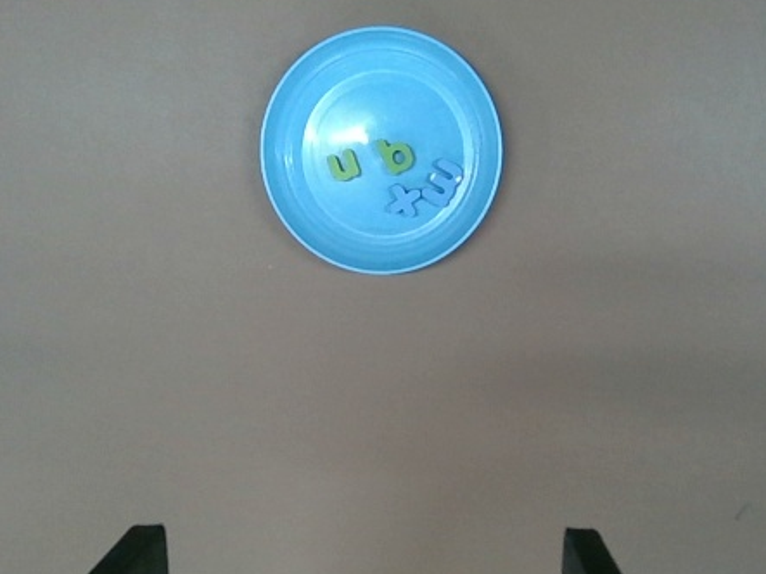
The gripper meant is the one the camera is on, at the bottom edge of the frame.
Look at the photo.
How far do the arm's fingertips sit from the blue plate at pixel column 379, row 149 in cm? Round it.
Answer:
45 cm
